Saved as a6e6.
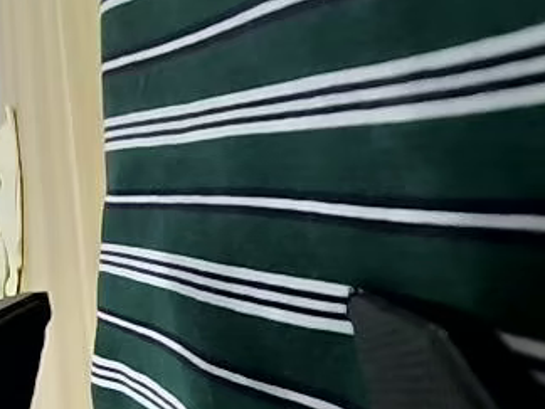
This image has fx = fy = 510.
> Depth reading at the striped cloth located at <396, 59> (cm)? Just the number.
11.2
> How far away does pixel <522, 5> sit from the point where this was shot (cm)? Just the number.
9.7
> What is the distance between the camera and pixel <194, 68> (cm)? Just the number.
16.0
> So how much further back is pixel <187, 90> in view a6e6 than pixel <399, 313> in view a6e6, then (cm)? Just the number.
7.4
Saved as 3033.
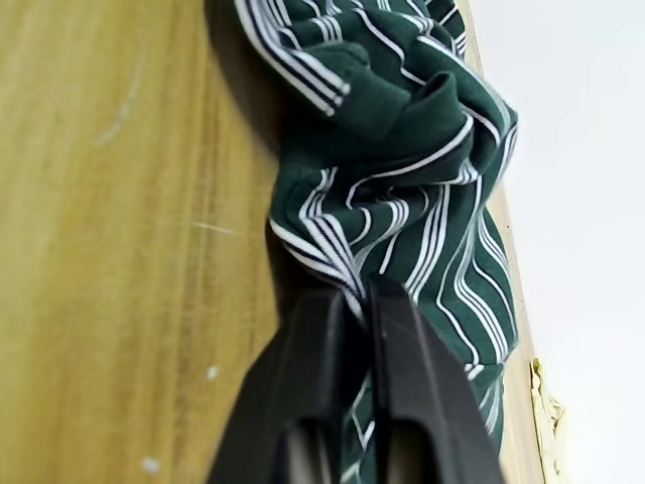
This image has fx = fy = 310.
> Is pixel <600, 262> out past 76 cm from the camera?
No.
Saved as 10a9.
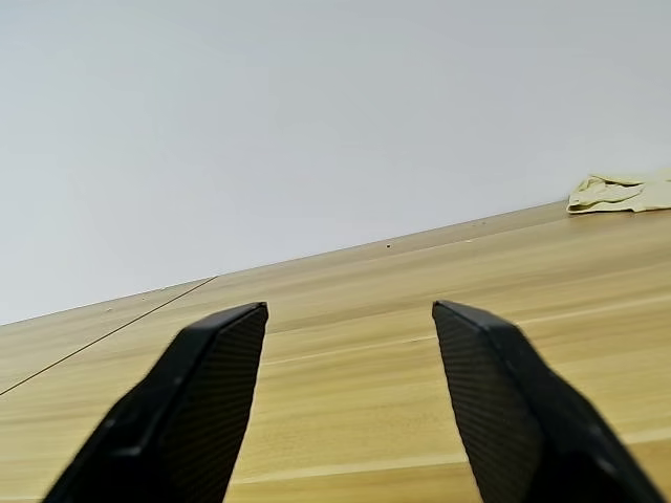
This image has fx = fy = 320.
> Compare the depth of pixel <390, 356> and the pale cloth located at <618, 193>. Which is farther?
pale cloth located at <618, 193>
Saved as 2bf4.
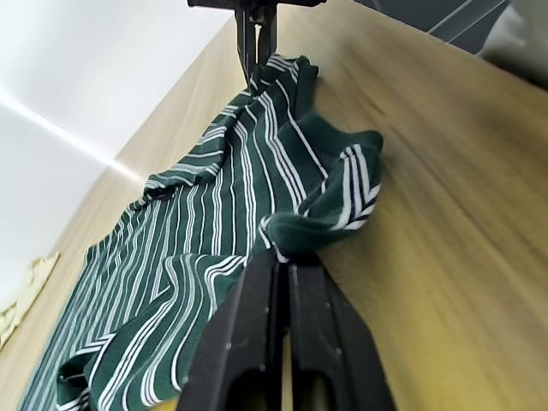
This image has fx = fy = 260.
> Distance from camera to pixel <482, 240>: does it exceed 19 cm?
No.
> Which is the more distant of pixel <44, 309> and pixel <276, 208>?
pixel <44, 309>
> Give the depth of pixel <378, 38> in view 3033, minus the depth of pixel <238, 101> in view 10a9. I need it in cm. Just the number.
-41.8
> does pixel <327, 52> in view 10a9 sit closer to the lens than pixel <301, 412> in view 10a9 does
No.
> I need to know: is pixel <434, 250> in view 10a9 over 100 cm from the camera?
No.
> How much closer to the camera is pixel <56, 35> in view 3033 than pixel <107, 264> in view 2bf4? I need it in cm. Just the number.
28.0
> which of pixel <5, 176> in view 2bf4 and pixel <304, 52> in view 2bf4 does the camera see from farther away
pixel <5, 176> in view 2bf4
